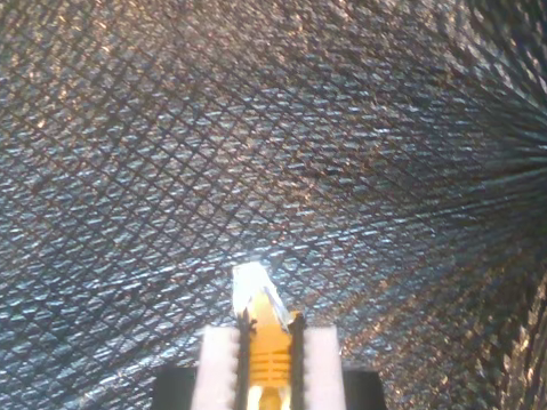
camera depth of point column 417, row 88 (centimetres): 38
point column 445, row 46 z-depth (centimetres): 38
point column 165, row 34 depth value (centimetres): 36
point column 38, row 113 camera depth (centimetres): 36
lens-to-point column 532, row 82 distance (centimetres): 39
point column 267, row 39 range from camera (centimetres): 37
